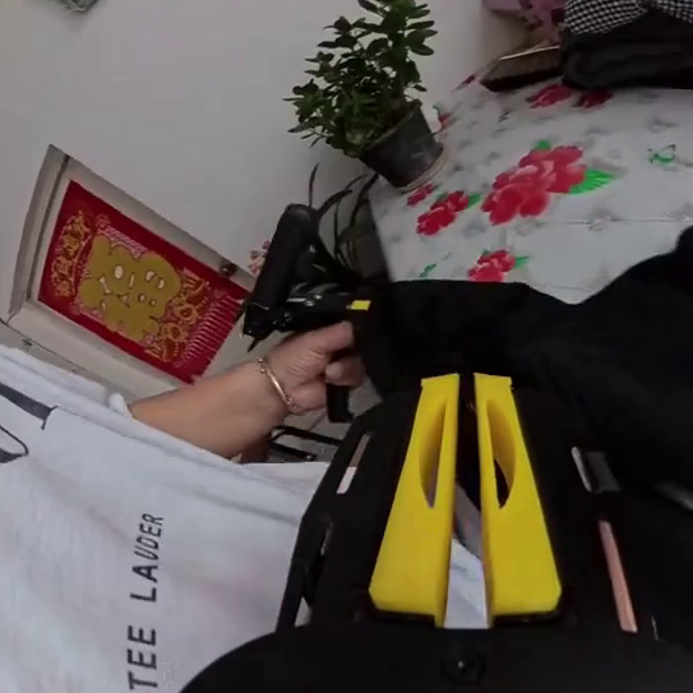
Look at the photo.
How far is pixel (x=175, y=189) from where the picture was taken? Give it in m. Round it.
The depth is 1.80 metres.

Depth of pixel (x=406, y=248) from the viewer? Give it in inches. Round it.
Approximately 39 inches.

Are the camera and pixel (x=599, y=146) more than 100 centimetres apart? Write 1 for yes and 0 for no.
0

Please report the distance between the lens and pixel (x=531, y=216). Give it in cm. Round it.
The camera is 65 centimetres from pixel (x=531, y=216).

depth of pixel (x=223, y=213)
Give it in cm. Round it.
The depth is 189 centimetres.

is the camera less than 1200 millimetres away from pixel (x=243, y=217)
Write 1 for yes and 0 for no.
0

